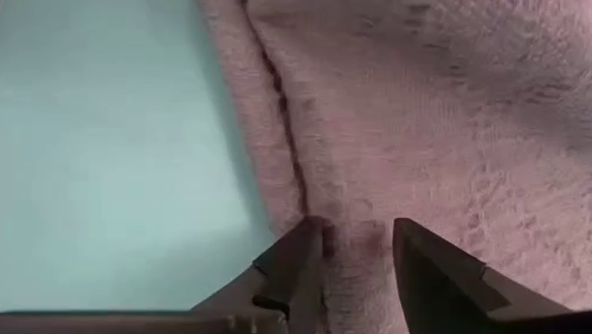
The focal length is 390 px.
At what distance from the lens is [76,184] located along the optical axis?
4.25 inches

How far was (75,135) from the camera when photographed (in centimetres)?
11.1

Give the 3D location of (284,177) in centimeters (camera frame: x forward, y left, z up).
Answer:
(11.2, 0.3, -0.3)

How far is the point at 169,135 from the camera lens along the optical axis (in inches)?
4.70

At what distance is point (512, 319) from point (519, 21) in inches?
3.47

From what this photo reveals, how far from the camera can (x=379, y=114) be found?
119mm

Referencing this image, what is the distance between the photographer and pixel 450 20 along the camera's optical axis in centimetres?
10.4

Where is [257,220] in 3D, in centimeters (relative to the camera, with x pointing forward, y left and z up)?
(12.2, 1.2, -1.7)

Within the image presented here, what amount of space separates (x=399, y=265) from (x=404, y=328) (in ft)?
0.108

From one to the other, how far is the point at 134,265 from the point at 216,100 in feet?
0.184

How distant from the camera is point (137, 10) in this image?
0.408 ft

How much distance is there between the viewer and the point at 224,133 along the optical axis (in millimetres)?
125

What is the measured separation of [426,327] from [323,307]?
37 mm

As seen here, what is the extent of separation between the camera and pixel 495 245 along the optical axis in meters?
0.128

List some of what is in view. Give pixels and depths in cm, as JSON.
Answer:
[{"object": "fabric", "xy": [470, 108], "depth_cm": 12.7}]
